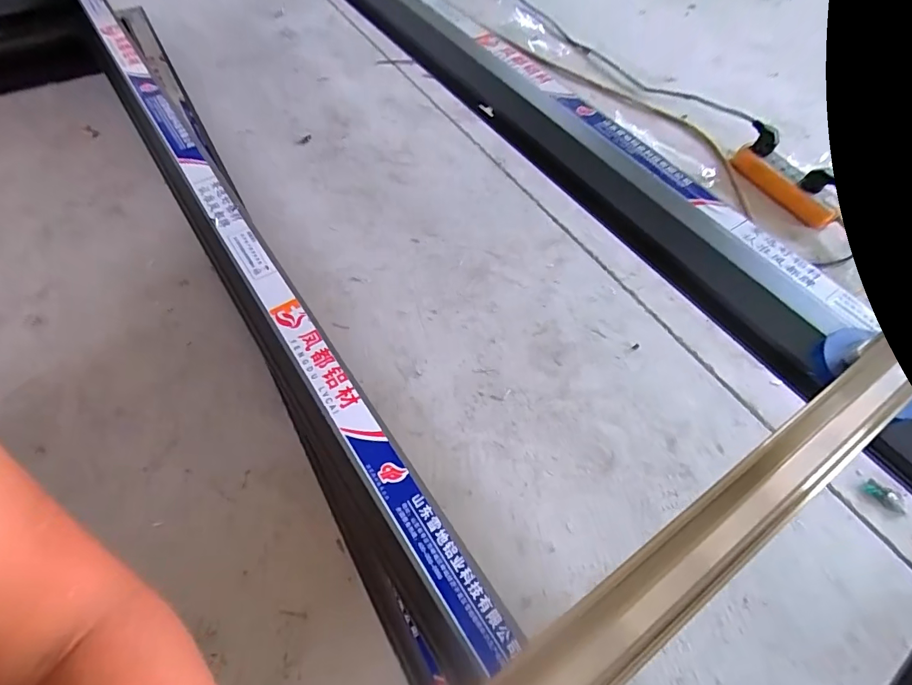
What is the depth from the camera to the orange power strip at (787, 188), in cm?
72.4
